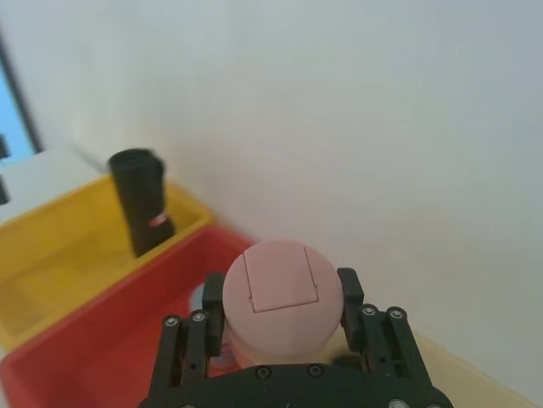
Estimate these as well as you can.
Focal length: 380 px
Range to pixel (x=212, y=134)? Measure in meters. Around 0.411 metres
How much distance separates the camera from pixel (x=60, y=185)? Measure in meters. Around 0.612 metres
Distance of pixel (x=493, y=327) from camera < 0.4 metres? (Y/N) Y
